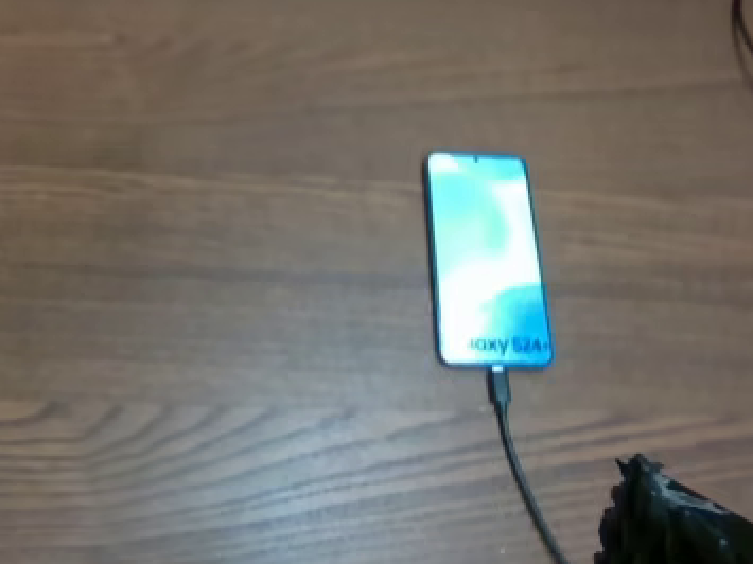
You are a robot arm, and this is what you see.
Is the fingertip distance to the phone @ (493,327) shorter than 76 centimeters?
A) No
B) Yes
B)
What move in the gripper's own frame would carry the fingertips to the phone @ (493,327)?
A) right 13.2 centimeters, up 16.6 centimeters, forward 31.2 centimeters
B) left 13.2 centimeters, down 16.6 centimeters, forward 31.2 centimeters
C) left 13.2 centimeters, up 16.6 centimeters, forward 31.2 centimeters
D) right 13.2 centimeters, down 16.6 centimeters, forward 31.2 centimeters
D)
